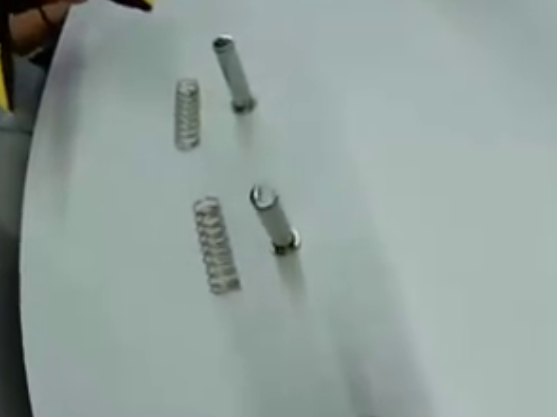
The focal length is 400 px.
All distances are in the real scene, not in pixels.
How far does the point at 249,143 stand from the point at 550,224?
18.5 cm

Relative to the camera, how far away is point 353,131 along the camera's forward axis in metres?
0.237

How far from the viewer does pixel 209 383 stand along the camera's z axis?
189mm

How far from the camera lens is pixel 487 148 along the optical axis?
8.59 inches

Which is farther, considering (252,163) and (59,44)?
(59,44)

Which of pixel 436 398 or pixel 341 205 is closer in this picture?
pixel 436 398

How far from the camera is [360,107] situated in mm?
245

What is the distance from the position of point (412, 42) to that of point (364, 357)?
22.0cm

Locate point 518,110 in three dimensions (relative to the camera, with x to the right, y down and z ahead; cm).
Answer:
(15.2, -7.3, 22.8)

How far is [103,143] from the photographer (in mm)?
275

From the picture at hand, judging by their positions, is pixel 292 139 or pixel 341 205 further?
pixel 292 139

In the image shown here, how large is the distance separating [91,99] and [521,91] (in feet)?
1.062

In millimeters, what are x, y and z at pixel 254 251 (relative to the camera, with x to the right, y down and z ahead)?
(-13, 22, 214)

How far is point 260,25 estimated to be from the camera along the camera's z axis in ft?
0.977

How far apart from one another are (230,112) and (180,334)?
0.141 m

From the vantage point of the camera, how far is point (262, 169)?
0.773 feet

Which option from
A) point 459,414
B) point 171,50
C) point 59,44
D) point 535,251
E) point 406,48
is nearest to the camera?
point 459,414

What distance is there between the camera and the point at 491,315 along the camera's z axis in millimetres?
176

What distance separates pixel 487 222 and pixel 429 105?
0.086 meters

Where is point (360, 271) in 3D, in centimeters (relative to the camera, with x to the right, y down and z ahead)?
(4.2, 3.2, 19.9)

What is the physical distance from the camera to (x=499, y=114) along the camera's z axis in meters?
0.228

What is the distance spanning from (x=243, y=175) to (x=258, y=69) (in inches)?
3.46

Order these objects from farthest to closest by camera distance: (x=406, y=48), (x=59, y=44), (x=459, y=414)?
(x=59, y=44)
(x=406, y=48)
(x=459, y=414)
